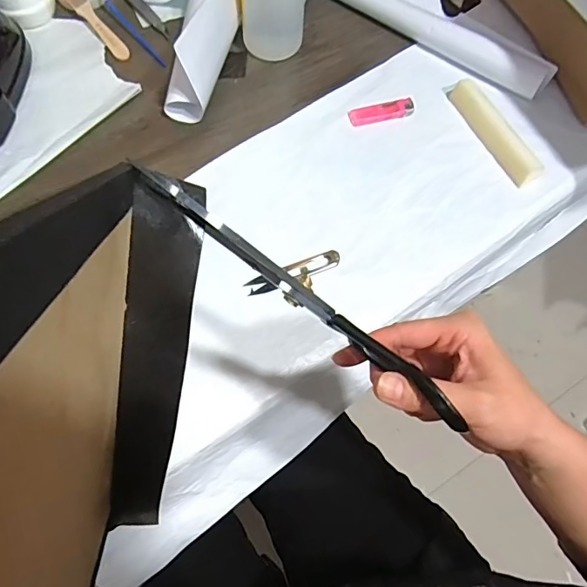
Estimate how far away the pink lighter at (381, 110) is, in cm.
59.0
